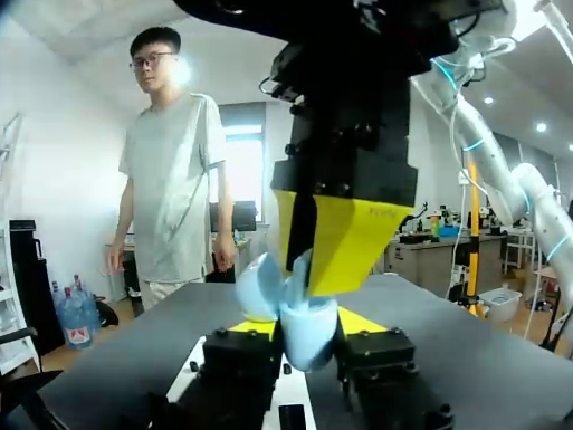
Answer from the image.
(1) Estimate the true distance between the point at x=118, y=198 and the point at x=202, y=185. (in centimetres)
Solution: Around 242.3 cm, point to point.
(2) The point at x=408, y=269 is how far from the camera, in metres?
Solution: It's roughly 1.420 m from the lens.
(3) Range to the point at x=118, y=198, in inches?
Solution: That's 94.9 in.
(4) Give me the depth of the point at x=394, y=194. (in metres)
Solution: Approximately 0.062 m.
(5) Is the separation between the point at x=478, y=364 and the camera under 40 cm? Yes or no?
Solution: yes
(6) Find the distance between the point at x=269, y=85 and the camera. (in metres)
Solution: Maybe 2.522 m.
